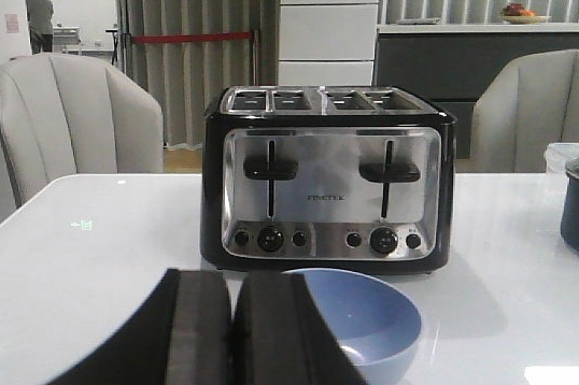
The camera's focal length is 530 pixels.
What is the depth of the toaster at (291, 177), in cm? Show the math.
True span ~ 24.9 cm
Opposite edges: (203, 175), (452, 182)
Apparent span = sqrt((452 - 203)**2 + (182 - 175)**2) = 249 px
Distance = focal length * true span / apparent span = 530 * 24.9 / 249 = 53.0 cm
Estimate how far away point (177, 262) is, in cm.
61.1
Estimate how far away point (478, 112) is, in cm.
161.6
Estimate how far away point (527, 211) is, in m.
0.750
